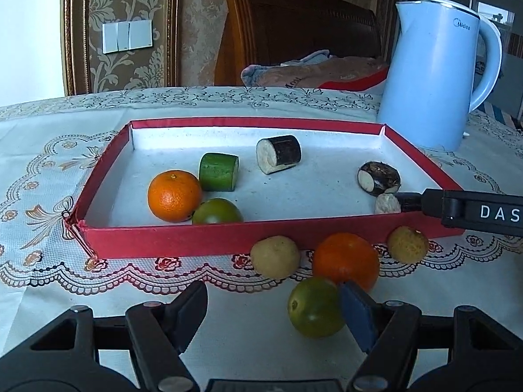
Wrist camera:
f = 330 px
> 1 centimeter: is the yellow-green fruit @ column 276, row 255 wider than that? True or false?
True
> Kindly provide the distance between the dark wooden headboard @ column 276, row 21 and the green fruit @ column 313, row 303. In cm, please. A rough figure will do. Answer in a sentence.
The estimated distance from the green fruit @ column 313, row 303 to the dark wooden headboard @ column 276, row 21 is 142 centimeters.
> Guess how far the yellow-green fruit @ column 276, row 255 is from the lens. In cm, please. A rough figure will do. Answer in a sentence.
The distance between the lens and the yellow-green fruit @ column 276, row 255 is 20 centimeters.
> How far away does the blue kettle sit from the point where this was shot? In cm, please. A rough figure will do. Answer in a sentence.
The estimated depth of the blue kettle from the camera is 44 centimeters.
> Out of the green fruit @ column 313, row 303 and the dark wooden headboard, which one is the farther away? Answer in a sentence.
In terms of distance to the camera, between the green fruit @ column 313, row 303 and the dark wooden headboard the larger belongs to the dark wooden headboard.
